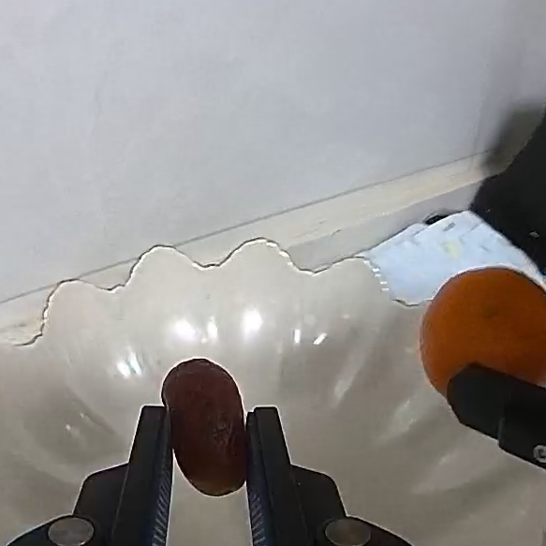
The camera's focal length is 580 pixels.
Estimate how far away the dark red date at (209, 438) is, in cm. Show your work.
Real size ≈ 3.0 cm
Edges: (193, 360), (221, 494)
Apparent size = √((221 - 193)² + (494 - 360)²) = 137 px
Distance = focal length × real size / apparent size = 580 × 3.0 / 137 = 12.7 cm
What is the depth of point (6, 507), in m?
0.227
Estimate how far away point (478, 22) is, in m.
0.403
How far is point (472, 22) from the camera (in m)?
0.400
